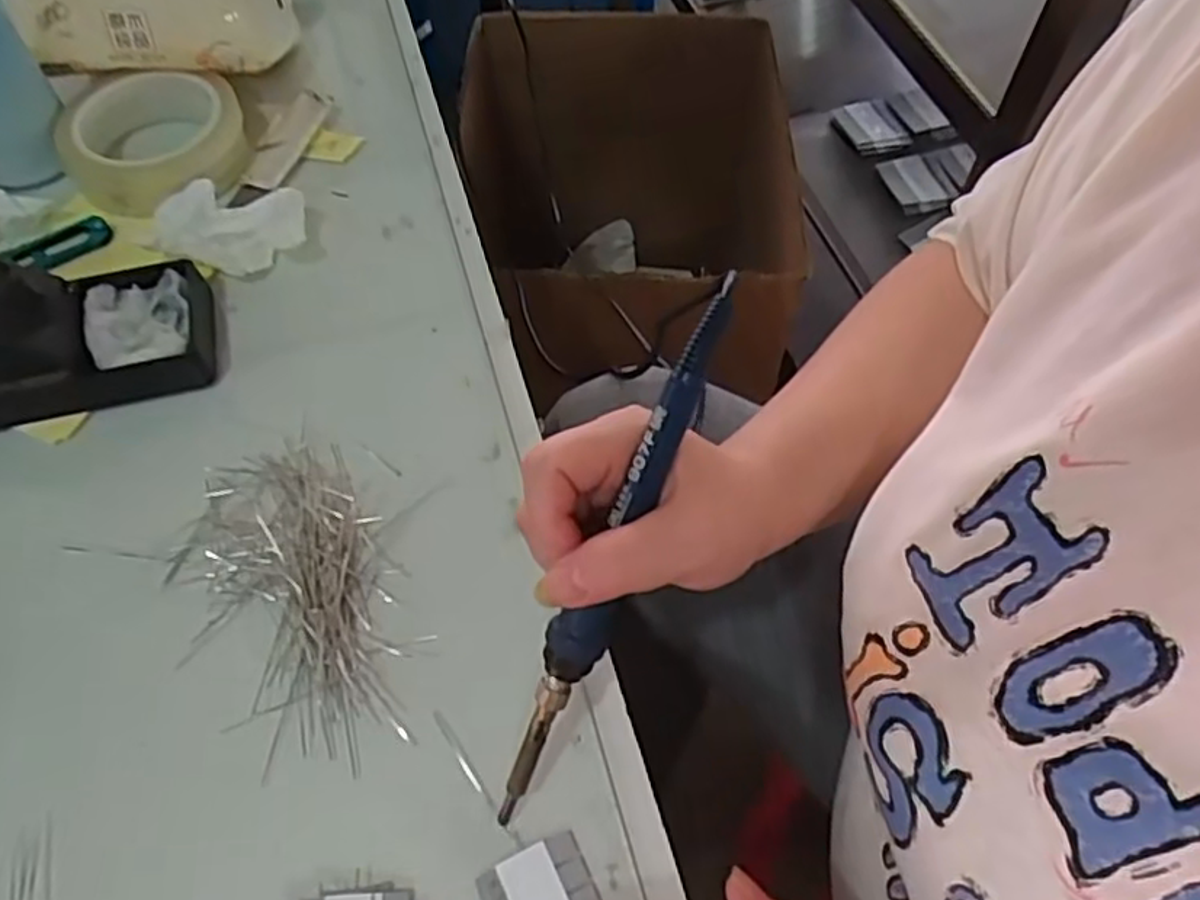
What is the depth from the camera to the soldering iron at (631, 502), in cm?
31.3
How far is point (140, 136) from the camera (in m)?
0.520
